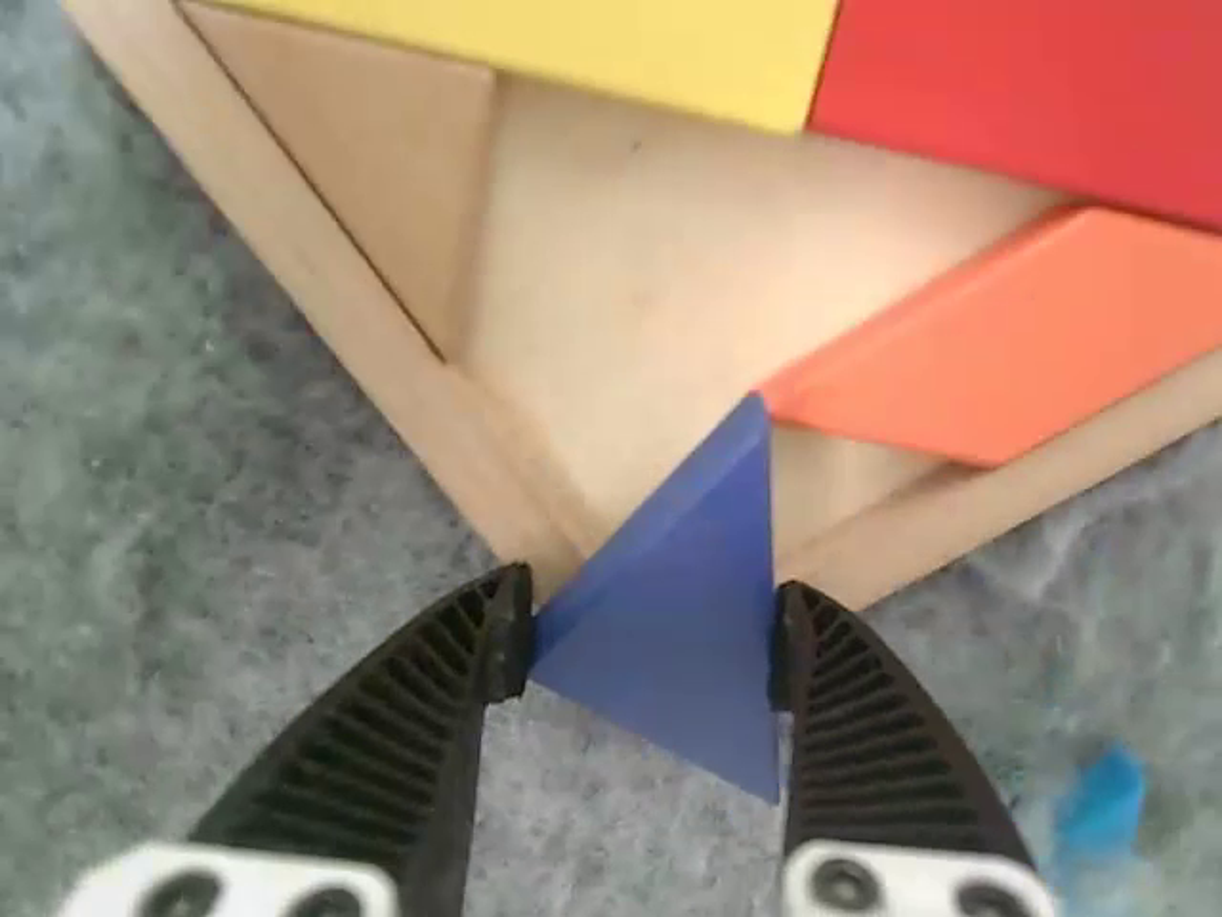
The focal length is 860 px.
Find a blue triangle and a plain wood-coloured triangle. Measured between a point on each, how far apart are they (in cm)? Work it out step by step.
Blue triangle: pixel (688, 574), depth ≈ 10.9 cm
Plain wood-coloured triangle: pixel (363, 134), depth ≈ 9.9 cm
Offset across the image ≈ 6.4 cm
Depth offset = 10.9 − 9.9 = 1.0 cm
Distance = √(offset across the image² + depth offset²) = √(6.4² + 1.0²) = 6.5 cm
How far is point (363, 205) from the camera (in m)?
0.10
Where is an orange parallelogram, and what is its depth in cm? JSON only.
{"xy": [993, 362], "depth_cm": 11.0}
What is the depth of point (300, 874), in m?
0.07
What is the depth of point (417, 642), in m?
0.10
